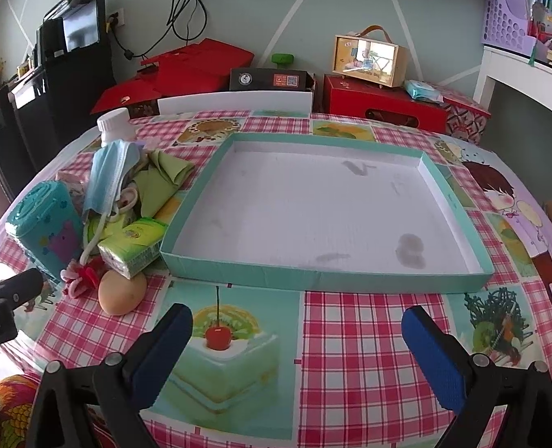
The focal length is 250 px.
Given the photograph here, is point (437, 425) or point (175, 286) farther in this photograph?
point (175, 286)

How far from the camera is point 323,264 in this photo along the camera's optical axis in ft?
0.681

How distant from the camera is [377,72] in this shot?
0.559 meters

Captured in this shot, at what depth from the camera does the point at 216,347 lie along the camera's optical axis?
0.518 feet

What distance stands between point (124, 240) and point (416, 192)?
327 millimetres

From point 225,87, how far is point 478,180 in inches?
22.75

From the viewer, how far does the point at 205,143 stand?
392mm

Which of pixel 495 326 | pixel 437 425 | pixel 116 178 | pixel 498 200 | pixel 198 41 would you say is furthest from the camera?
pixel 198 41

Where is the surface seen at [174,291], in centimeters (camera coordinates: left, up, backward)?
(8.6, -5.6, -19.4)

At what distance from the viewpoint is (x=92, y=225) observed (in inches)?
8.85

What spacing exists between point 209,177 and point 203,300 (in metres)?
0.155

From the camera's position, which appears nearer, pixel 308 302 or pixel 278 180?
pixel 308 302

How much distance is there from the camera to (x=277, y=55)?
26.23 inches

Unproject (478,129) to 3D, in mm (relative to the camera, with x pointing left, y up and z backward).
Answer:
(-620, 305, -549)

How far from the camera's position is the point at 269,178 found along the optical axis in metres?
0.304

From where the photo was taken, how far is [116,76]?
75.1cm

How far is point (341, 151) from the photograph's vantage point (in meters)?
0.340

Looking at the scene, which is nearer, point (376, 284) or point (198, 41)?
point (376, 284)

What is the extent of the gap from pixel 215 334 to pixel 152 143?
270 millimetres

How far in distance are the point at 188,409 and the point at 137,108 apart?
0.863 metres

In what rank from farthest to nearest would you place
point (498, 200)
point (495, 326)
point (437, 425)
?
point (498, 200) → point (495, 326) → point (437, 425)

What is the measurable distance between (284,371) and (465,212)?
0.770 feet

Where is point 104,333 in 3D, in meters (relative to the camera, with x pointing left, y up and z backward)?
(0.145, -0.088, -0.159)
